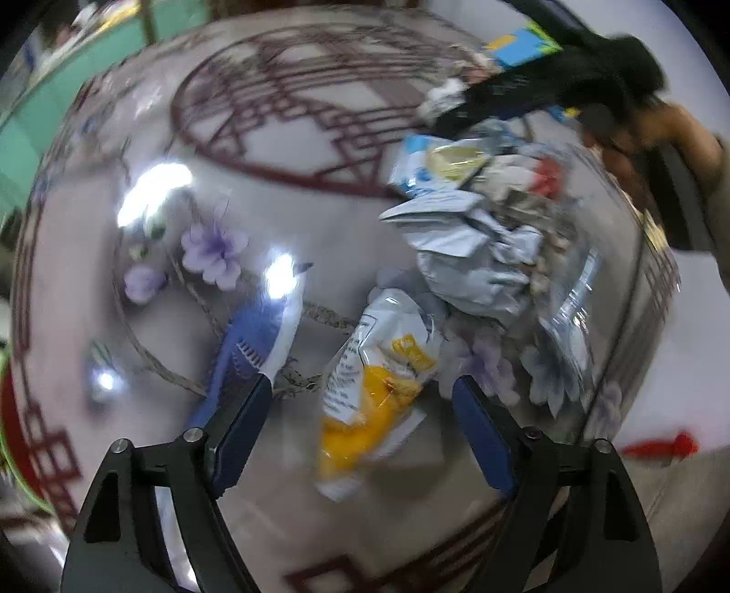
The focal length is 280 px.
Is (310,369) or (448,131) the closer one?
(310,369)

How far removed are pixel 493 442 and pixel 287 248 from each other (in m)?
0.139

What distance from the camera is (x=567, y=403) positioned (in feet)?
0.493

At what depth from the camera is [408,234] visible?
11.5cm

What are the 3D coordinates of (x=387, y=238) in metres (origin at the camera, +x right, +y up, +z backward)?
(0.017, 0.037, -0.167)

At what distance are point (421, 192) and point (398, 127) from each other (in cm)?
8.6

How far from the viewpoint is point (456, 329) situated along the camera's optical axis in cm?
15.4

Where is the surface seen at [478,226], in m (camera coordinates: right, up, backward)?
(0.053, 0.032, -0.113)

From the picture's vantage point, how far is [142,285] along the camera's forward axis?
0.134 meters

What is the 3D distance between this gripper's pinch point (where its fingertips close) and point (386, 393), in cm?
2.7

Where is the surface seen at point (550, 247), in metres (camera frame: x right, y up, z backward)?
(0.107, 0.030, -0.129)

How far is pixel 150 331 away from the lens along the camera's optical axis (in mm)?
128

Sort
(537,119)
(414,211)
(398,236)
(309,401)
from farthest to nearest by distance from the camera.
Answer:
1. (537,119)
2. (398,236)
3. (309,401)
4. (414,211)

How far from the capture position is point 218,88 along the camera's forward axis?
0.665ft

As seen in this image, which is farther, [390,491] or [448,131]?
[448,131]

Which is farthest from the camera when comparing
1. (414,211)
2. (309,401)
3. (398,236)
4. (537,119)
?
(537,119)

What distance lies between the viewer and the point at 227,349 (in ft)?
0.436

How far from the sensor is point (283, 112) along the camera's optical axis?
195 mm

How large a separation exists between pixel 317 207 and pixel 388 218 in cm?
6.9

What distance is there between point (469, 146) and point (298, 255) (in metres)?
0.141

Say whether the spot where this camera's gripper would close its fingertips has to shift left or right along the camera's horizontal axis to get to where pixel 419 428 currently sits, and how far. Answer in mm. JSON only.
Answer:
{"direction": "right", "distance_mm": 32}

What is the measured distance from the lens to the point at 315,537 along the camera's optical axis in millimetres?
108

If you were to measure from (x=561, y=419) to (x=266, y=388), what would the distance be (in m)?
0.191

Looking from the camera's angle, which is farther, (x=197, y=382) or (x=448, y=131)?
(x=448, y=131)

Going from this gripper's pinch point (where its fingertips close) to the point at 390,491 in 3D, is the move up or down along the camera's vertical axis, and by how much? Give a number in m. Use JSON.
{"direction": "down", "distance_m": 0.066}

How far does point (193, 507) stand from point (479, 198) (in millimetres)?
149

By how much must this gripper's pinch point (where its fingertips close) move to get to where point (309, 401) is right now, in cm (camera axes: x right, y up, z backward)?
(-2.5, -1.6, -0.1)
